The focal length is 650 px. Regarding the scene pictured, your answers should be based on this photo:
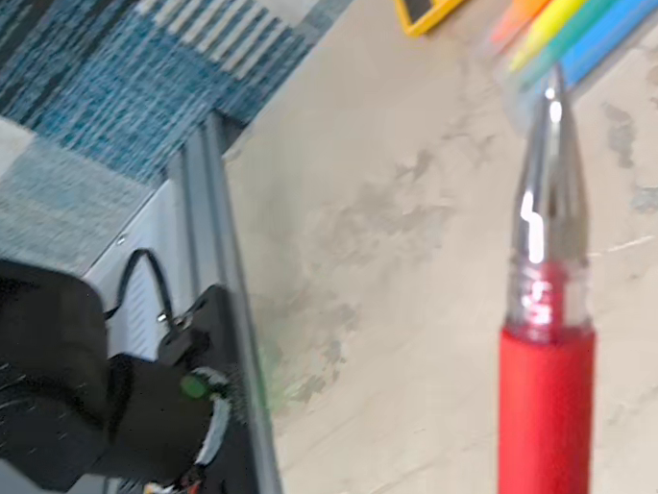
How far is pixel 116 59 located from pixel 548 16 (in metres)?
0.431

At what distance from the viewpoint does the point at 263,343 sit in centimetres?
46.3

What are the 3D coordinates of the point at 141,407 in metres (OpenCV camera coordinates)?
(-0.094, 0.081, 0.419)

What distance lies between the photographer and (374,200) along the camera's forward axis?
1.401 ft

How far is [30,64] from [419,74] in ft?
1.184

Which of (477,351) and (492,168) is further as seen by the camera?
(492,168)

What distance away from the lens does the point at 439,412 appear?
319 millimetres

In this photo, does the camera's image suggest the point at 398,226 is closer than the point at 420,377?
No

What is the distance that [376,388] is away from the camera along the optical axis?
363mm

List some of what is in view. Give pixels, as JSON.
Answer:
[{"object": "clear-barrelled pen", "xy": [544, 415]}]

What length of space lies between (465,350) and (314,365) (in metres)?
0.117

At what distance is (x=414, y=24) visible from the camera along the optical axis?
44.0 centimetres

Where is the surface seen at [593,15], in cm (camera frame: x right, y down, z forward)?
(13.5, -11.3, 30.9)

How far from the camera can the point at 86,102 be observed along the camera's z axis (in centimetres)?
67.1

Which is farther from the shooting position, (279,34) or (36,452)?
(279,34)

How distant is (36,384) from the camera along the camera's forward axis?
0.369 metres

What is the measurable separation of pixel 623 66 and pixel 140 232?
501mm

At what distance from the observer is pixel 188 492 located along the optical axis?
43.7 centimetres
